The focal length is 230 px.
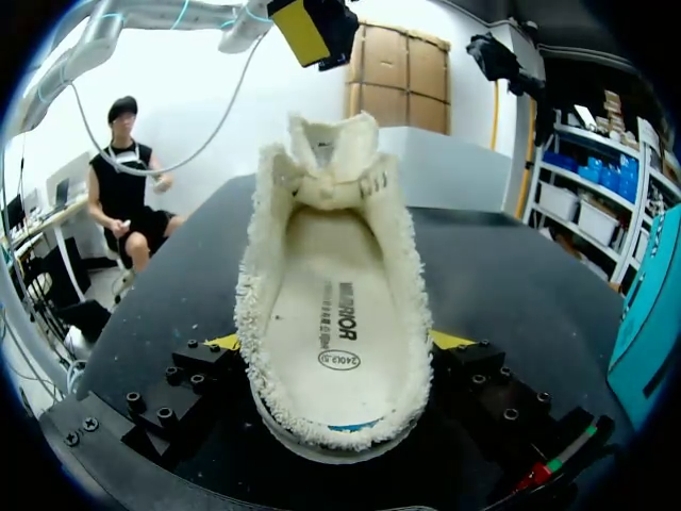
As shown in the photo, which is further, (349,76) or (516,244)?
(349,76)

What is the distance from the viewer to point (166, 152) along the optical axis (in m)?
1.18

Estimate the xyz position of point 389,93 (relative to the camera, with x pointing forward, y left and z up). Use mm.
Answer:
(1221, -331, 1078)

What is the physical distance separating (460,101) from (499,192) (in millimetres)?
1591

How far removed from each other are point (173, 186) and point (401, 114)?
1.75 m

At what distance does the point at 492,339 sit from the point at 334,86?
162.7 centimetres

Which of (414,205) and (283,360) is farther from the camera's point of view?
(414,205)

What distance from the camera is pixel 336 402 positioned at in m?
0.07

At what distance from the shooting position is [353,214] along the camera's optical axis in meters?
0.15

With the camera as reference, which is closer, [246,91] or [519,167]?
[246,91]

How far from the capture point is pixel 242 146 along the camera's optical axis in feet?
4.33

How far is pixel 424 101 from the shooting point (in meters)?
1.29

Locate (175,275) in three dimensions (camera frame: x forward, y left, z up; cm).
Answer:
(16.9, 15.6, -2.1)

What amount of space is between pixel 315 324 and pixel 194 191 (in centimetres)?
175.1

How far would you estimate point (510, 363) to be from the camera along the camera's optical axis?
103 millimetres

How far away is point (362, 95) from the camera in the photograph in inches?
47.26

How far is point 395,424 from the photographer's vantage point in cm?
5.6
